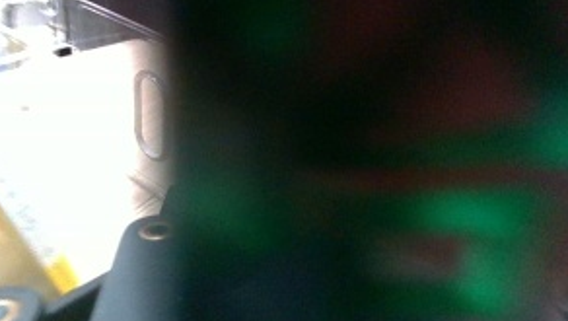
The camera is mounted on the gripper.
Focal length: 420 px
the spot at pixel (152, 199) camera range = 36.4 cm
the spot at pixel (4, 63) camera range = 26.4 cm
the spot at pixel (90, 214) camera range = 33.0 cm
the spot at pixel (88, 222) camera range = 32.3 cm
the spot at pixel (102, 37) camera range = 31.6 cm
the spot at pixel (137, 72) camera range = 31.7 cm
